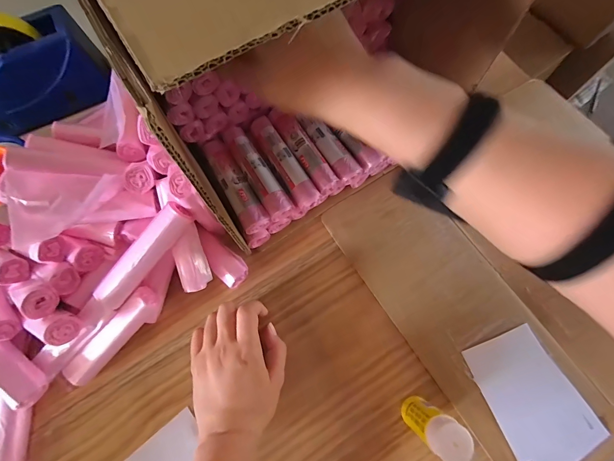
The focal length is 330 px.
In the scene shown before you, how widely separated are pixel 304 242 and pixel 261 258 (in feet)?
0.182

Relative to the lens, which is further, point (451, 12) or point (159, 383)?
point (159, 383)

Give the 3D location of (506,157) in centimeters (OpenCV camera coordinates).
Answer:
(11.7, -4.3, 19.0)

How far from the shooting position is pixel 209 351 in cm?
32.4

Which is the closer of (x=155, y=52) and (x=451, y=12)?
(x=451, y=12)

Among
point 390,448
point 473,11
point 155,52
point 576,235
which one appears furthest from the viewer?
point 155,52

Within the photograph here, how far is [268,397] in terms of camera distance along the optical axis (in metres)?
0.318

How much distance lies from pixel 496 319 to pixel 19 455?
50.9cm

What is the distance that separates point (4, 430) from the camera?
0.325 metres

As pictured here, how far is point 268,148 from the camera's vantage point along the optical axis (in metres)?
0.371

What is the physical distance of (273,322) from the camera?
36.3cm

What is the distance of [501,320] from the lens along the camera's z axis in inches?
13.48

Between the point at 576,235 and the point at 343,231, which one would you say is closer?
the point at 576,235

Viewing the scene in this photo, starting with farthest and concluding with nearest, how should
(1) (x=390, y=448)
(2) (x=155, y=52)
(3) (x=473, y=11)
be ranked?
1. (2) (x=155, y=52)
2. (1) (x=390, y=448)
3. (3) (x=473, y=11)

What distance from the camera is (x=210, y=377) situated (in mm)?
317

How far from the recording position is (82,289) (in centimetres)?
33.3

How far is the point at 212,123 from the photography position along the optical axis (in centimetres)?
36.4

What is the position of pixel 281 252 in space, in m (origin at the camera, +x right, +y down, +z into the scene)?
(-0.031, 0.027, 0.398)

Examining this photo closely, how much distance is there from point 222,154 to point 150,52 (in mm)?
353

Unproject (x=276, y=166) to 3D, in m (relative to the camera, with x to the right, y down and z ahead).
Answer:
(-0.034, -0.073, 0.369)

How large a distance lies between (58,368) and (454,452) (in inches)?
14.59

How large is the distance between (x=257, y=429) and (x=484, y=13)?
43.2cm

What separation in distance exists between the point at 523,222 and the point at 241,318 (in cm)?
25.1
